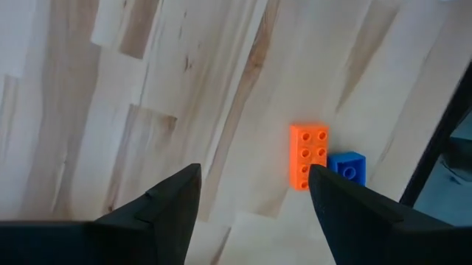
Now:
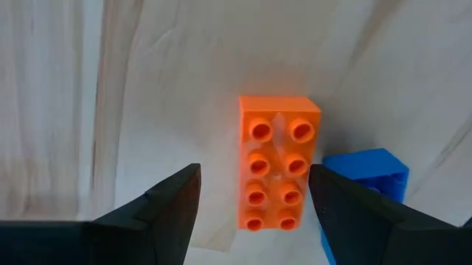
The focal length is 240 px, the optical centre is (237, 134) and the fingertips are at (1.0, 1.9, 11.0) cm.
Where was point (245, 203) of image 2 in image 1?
[300, 173]
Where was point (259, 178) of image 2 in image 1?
[305, 159]
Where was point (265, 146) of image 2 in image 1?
[307, 144]
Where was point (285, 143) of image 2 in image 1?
[315, 142]
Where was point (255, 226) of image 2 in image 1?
[305, 186]
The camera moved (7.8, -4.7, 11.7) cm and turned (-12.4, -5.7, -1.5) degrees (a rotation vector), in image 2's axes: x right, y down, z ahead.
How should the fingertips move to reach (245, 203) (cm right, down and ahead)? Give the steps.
In image 1: (300, 173)
Lens distortion: small
With the camera's turn undone = (300, 173) rotated by (12.4, 5.7, 1.5) degrees = (325, 123)
Shift in x = 325 - 245 = 80 px
Pixels from centre = 325 - 237 = 88 px
Depth = (focal length * move right - pixels from centre * move ahead) / shift = (240 * 7.8 - 88 * 11.7) / 80 = (1872 - 1029.6) / 80 = 842.4 / 80 = 10.5 cm
Right of the camera = (x - centre x) * depth / focal length = (245 - 237) * 10.5 / 240 = 0.3 cm
Down from the camera = (y - centre y) * depth / focal length = (203 - 134) * 10.5 / 240 = 3.0 cm
Offset = (right, down, depth) - fingertips = (0.3, 3.0, 10.5) - (1.0, 1.9, 11.0) = (-0.7, 1.1, -0.5) cm
Between the fingers? yes
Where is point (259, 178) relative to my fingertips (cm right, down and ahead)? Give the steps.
In image 1: (305, 159)
Lens distortion: small
With the camera's turn undone = (305, 159) rotated by (12.4, 5.7, 1.5) degrees = (332, 109)
Shift in x = 332 - 259 = 73 px
Pixels from centre = 332 - 237 = 95 px
Depth = (focal length * move right - pixels from centre * move ahead) / shift = (240 * 7.8 - 95 * 11.7) / 73 = (1872 - 1111.5) / 73 = 760.5 / 73 = 10.4 cm
Right of the camera = (x - centre x) * depth / focal length = (259 - 237) * 10.4 / 240 = 1.0 cm
Down from the camera = (y - centre y) * depth / focal length = (178 - 134) * 10.4 / 240 = 1.9 cm
Offset = (right, down, depth) - fingertips = (1.0, 1.9, 10.4) - (1.0, 1.9, 11.0) = (0.0, 0.0, -0.6) cm
Between the fingers? yes
